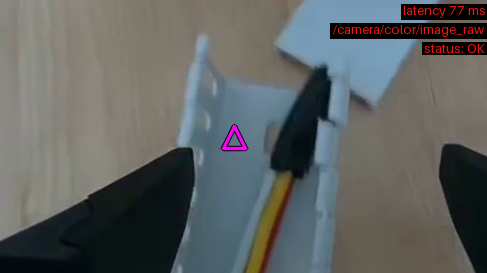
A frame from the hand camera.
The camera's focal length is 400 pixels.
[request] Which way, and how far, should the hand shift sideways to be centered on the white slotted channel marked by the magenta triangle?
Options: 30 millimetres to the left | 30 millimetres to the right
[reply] 30 millimetres to the left
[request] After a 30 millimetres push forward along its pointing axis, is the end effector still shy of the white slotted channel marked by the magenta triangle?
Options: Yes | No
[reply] Yes
